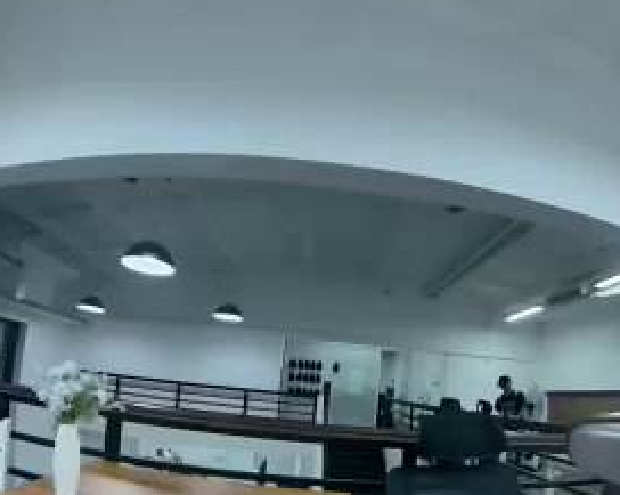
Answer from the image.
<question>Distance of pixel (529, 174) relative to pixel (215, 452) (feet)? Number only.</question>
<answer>20.6</answer>
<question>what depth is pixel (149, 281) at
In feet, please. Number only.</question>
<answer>20.9</answer>
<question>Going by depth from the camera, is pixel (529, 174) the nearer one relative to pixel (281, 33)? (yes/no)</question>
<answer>Yes.</answer>
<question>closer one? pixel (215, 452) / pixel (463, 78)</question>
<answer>pixel (463, 78)</answer>
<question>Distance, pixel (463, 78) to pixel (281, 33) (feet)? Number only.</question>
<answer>3.5</answer>
